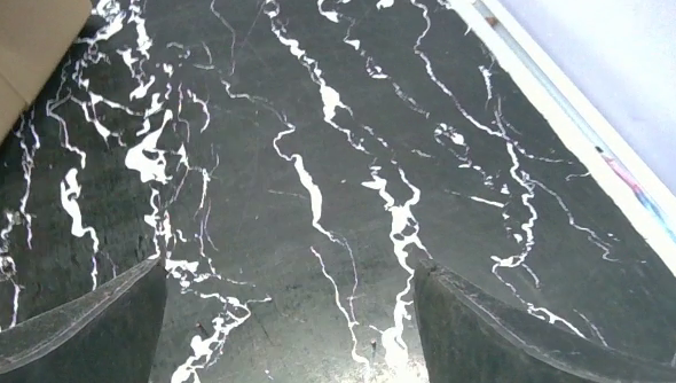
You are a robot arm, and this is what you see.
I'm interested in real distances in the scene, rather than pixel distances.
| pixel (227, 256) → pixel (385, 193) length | 10cm |
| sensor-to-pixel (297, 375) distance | 24cm |
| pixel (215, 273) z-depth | 27cm |
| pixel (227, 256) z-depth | 28cm |
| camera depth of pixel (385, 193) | 29cm |
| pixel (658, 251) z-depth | 27cm |
